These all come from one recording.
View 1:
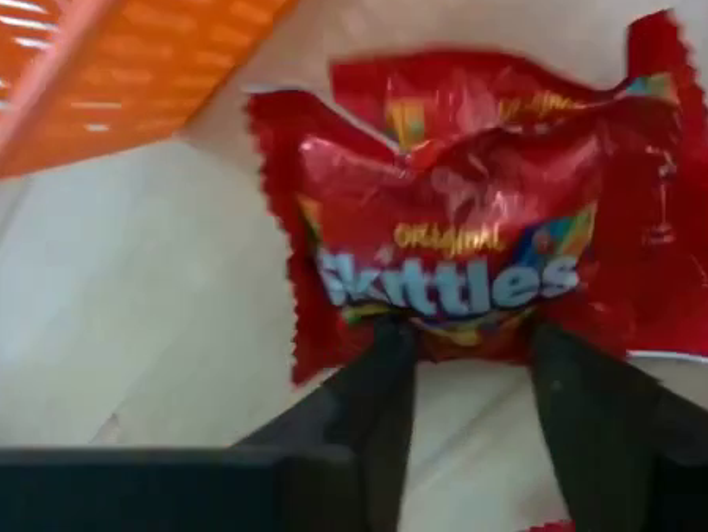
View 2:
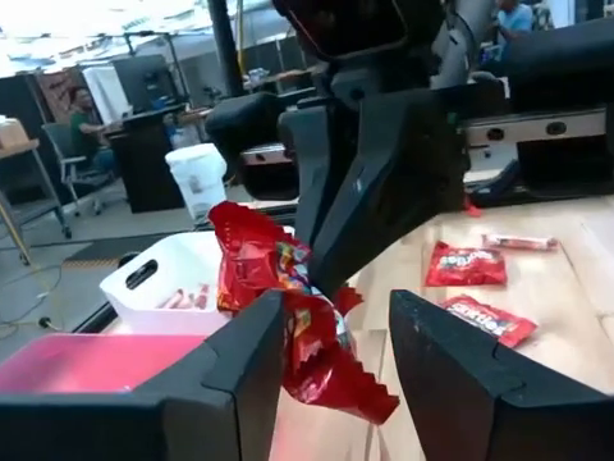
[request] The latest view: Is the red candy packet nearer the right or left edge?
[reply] right
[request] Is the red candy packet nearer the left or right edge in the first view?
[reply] right
